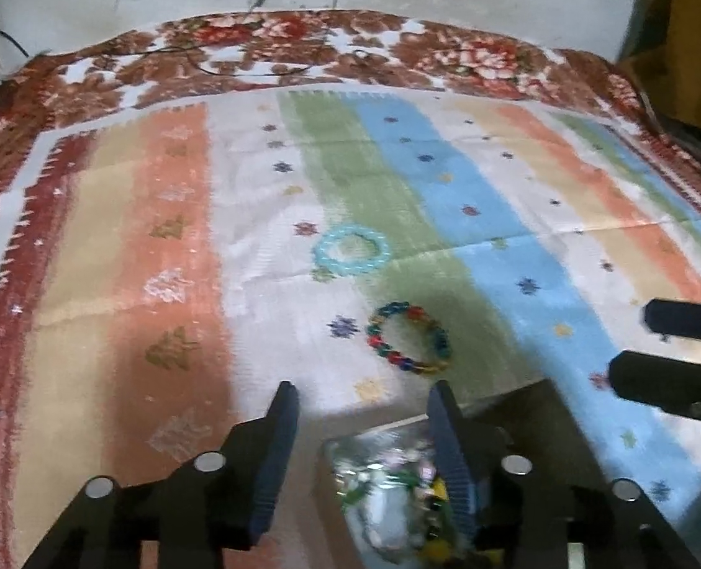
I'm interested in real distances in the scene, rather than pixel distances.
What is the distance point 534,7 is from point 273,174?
1138 mm

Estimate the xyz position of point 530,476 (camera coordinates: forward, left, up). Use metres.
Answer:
(0.070, -0.040, -0.042)

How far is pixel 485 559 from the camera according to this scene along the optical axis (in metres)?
0.173

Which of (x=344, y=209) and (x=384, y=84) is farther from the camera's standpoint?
(x=384, y=84)

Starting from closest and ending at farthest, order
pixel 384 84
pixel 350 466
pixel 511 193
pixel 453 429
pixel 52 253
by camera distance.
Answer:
pixel 453 429 → pixel 350 466 → pixel 52 253 → pixel 511 193 → pixel 384 84

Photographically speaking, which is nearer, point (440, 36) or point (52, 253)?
point (52, 253)

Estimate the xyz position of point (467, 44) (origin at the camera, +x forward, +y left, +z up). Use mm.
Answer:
(827, -302, 635)

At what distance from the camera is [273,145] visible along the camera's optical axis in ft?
1.526

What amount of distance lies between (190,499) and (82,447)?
20.6 centimetres

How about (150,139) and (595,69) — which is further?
(595,69)

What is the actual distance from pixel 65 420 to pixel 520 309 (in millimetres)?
387

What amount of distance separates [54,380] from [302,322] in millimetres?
207

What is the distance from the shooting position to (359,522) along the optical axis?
0.626 feet

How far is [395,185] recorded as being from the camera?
432 millimetres

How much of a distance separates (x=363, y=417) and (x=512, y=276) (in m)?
0.211

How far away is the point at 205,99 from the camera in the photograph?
1.808 feet

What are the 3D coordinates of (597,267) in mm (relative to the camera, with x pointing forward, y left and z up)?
(383, -292, 23)

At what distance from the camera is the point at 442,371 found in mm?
272

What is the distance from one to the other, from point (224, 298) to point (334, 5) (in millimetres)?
934

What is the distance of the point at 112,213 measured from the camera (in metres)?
0.351

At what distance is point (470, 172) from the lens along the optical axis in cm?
47.6

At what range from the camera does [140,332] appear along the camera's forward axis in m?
0.262

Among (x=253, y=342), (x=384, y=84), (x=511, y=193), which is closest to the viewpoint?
(x=253, y=342)
